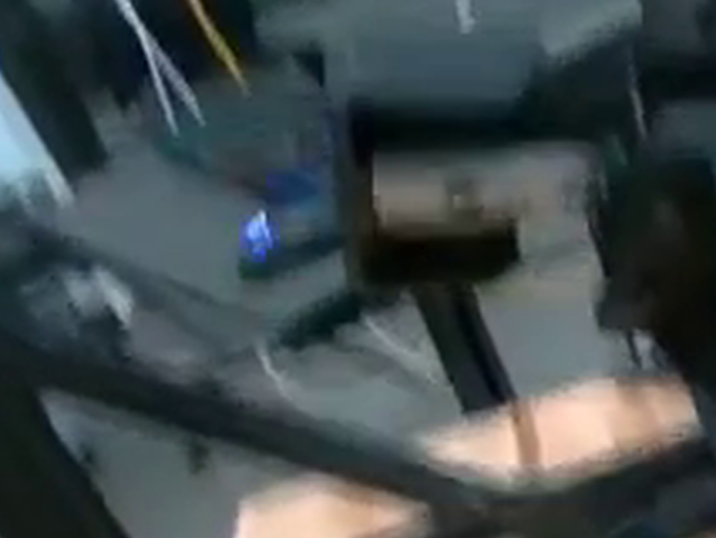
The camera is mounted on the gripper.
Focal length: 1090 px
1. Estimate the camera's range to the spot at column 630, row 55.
about 18 cm
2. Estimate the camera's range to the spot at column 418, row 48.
about 18 cm
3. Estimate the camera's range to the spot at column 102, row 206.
about 128 cm
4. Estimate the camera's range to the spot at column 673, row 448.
about 57 cm
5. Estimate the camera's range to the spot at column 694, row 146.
about 16 cm
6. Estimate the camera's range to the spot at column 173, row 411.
about 52 cm
